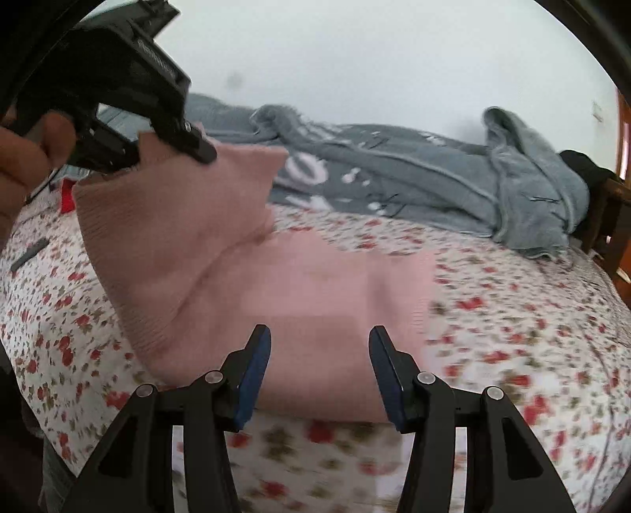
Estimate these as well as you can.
Pick the farther one: the surface at (245, 87) or the crumpled grey blanket seen at (414, 177).
Answer: surface at (245, 87)
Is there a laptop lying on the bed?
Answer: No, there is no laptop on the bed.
Next, the distance between the surface at (245, 87) and the crumpled grey blanket seen at (414, 177). Use cm.
Answer: 72.6
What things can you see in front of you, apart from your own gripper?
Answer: Pink cloth, floral bed cover, grey-blue fabric, another gripper, part of a hand, white wall
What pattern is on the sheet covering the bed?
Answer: It has a floral pattern of red flowers and greenish-brown leaves on a pale background.
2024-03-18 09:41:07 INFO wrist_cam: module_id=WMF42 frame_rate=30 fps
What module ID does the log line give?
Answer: WMF42
Does the surface at (346, 140) or the surface at (440, 103) sit farther from the camera?
Answer: surface at (440, 103)
